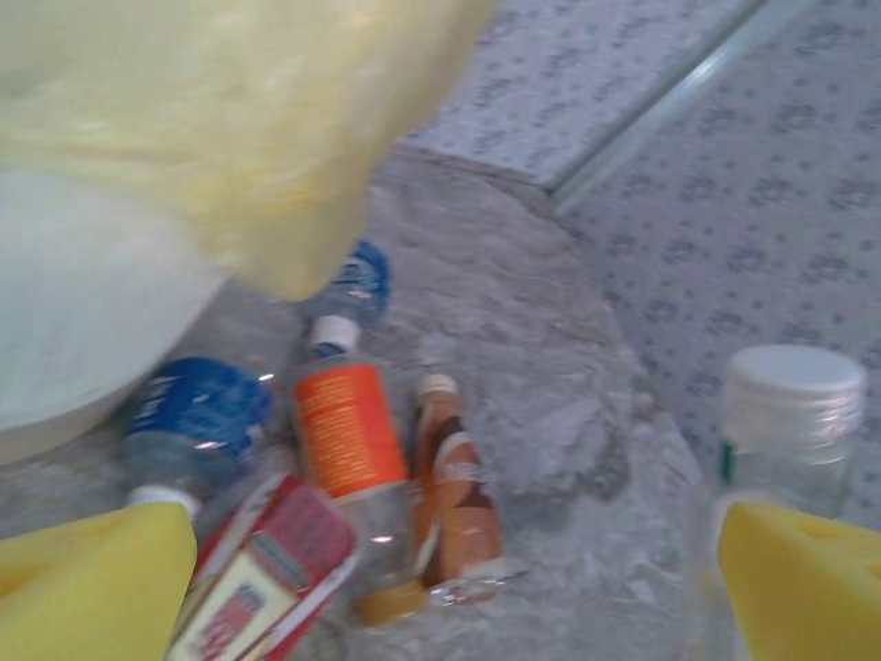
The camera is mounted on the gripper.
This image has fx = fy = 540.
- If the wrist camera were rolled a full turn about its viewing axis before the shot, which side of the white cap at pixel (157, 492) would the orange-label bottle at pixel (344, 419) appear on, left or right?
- right
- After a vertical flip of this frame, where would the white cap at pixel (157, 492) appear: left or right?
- left
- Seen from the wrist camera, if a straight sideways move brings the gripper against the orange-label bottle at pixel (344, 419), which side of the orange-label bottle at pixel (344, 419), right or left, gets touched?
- right
